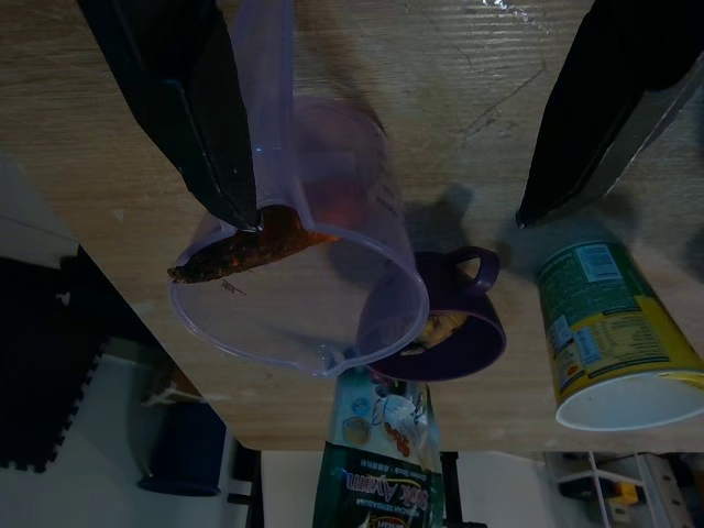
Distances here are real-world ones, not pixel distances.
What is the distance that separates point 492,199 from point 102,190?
23.2cm

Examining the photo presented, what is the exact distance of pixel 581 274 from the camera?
0.276 m

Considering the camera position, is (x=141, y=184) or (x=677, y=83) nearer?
(x=677, y=83)

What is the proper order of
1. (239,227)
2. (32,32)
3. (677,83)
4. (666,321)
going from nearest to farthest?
(677,83) → (239,227) → (32,32) → (666,321)

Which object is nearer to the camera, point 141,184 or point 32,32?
point 32,32

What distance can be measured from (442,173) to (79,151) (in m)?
0.199

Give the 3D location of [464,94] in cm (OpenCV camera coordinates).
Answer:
(5.4, -8.5, 20.8)

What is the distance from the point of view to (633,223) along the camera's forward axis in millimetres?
274

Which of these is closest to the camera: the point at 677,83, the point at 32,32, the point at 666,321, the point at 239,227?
the point at 677,83

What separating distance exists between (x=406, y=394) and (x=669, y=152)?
23.9cm

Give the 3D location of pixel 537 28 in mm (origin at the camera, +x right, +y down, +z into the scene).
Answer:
(79, -104, 183)

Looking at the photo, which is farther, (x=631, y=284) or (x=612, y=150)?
(x=631, y=284)

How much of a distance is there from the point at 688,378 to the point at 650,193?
106 millimetres

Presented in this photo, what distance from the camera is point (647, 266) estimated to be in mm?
305

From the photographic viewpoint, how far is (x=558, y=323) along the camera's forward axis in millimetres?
271

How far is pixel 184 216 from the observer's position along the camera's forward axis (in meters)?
0.275

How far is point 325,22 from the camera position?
7.24 inches

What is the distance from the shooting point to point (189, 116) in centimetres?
6.7

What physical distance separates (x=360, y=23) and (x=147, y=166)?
138 mm

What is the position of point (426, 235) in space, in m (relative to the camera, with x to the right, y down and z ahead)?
(0.048, -0.024, 0.286)

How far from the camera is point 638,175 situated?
24.5cm

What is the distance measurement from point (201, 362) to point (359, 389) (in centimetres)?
19.0

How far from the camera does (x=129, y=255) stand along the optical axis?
1.009ft
